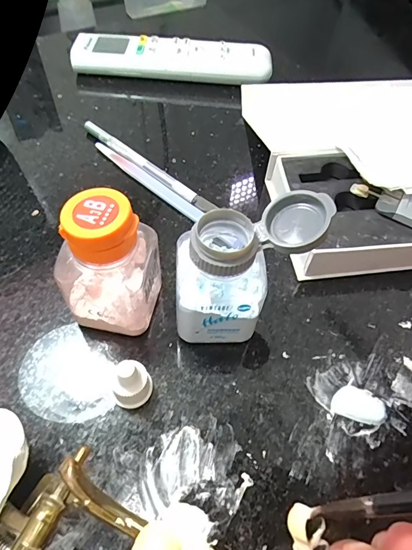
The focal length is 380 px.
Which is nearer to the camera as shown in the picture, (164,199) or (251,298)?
(251,298)

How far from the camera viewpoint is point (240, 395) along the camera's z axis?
189 millimetres

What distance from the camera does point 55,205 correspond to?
0.835 feet

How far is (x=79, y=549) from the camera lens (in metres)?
0.151

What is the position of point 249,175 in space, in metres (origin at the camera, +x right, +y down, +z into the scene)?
(0.032, -0.074, 0.280)

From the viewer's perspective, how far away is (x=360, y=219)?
0.756 feet

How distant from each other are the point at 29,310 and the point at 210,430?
0.117 meters

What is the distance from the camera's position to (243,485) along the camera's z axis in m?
0.167

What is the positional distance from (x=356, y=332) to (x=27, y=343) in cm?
17.8

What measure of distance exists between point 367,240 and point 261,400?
109 millimetres

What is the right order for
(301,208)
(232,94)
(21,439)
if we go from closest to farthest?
(21,439) → (301,208) → (232,94)

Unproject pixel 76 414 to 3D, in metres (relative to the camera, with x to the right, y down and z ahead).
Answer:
(-0.062, 0.066, 0.180)

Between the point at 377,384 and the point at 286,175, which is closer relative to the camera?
the point at 377,384

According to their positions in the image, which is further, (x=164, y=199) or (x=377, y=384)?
(x=164, y=199)

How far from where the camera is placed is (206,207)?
0.841 feet

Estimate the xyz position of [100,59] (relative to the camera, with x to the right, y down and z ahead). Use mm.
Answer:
(-93, -190, 335)

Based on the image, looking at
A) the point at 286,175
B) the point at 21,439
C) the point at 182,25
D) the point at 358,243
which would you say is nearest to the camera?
the point at 21,439

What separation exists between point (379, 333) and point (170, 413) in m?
0.123

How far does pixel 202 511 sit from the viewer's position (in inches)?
6.32

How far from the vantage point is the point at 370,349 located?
0.207 m

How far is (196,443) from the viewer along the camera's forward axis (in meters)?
0.176

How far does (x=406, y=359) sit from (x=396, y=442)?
4.6 centimetres
